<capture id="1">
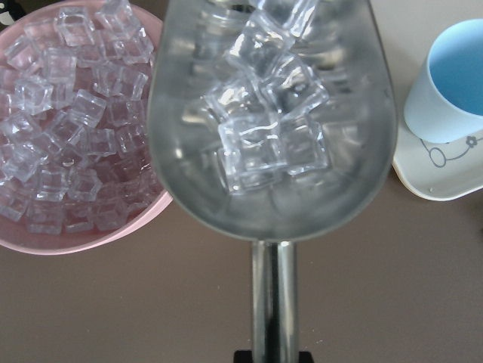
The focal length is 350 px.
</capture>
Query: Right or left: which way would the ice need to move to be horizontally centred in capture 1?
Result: Right
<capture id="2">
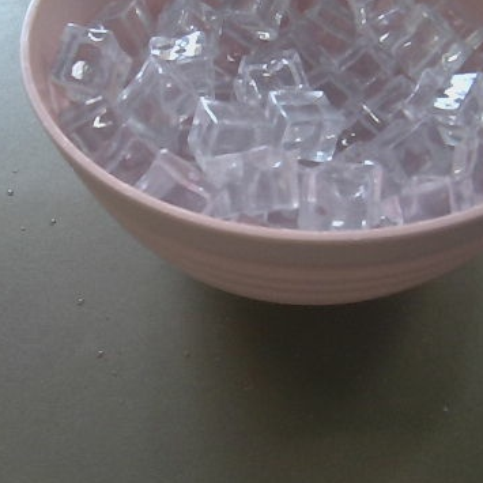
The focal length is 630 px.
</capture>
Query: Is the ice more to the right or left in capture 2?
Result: Left
